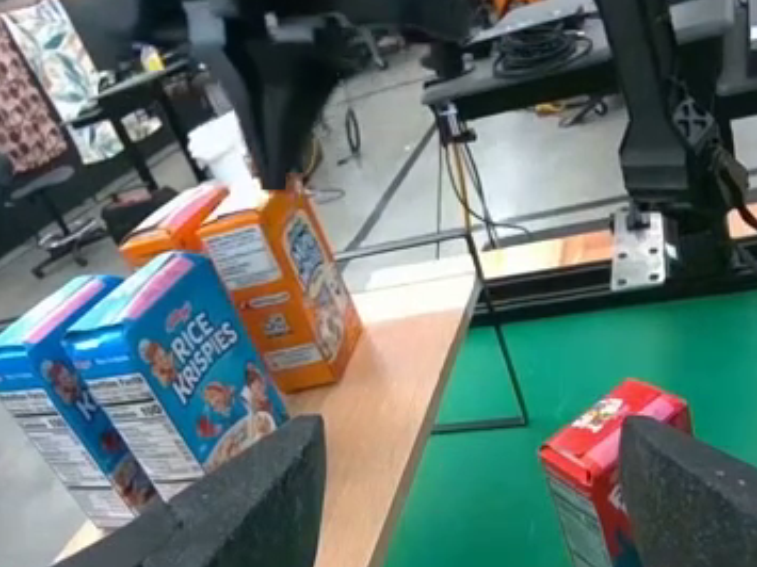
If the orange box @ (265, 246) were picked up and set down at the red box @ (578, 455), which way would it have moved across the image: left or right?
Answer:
Right
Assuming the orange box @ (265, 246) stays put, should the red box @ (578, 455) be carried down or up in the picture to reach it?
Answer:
Up
